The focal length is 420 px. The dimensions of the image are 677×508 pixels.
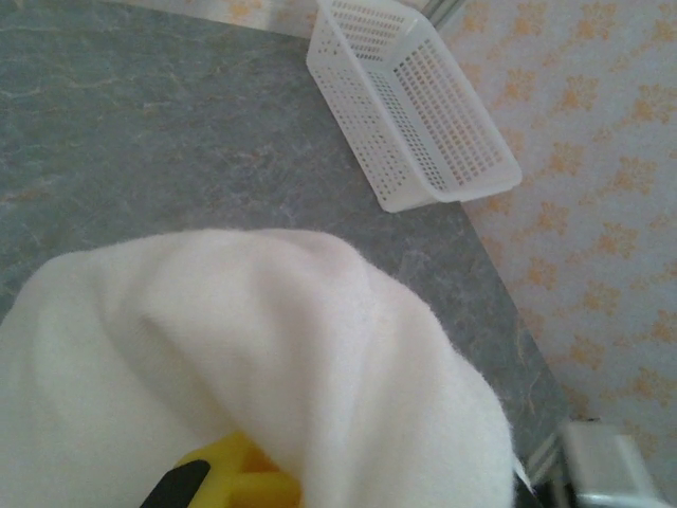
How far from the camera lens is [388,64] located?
74.8cm

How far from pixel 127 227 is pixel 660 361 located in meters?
0.713

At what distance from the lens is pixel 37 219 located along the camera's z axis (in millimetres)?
341

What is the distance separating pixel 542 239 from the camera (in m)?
0.681

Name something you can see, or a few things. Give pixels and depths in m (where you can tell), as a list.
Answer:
- basket (407, 101): 0.740 m
- shirt (266, 350)

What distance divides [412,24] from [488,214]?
35.0cm

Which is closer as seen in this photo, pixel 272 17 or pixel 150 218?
pixel 150 218

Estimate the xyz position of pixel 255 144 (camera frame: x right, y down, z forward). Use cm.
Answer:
(-9.6, -13.6, 51.1)

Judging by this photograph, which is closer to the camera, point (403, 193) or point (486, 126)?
point (403, 193)

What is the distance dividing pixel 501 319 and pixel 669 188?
0.279m

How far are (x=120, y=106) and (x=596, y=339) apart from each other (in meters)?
0.729

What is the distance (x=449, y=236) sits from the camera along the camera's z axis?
0.651m

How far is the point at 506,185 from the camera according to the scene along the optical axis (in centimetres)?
60.0

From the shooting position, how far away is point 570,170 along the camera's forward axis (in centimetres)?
63.1

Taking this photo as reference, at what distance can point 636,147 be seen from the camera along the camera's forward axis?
56.5cm

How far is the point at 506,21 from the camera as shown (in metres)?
0.659

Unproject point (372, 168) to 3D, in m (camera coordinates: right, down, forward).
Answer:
(0.054, -0.119, 0.573)
